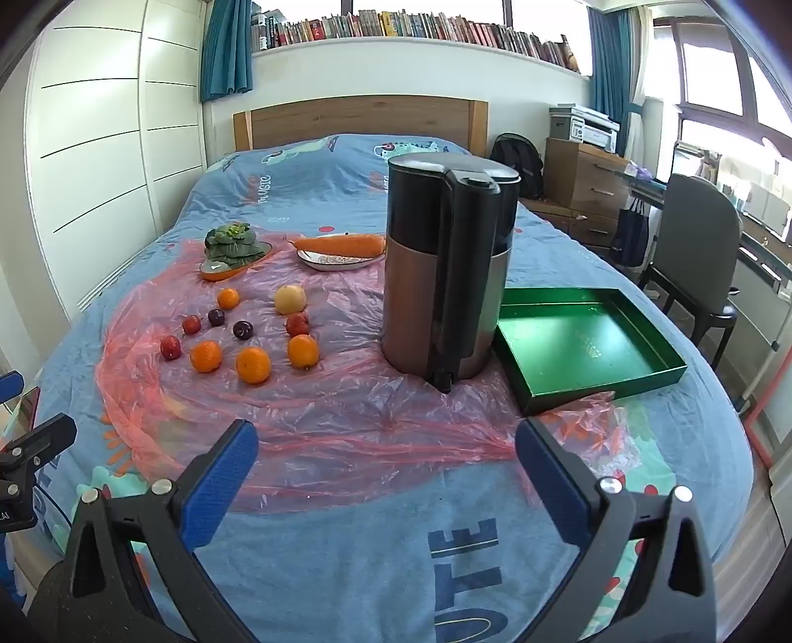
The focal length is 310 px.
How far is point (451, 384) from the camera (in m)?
0.328
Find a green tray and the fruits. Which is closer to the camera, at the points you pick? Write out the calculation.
Green tray: pixel (589, 341), depth ~ 38.7 cm
Fruits: pixel (252, 363), depth ~ 33.3 cm
Compare the depths: 33.3 < 38.7
Closer to the camera: fruits
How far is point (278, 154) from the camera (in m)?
1.199
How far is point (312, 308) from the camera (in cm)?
44.9
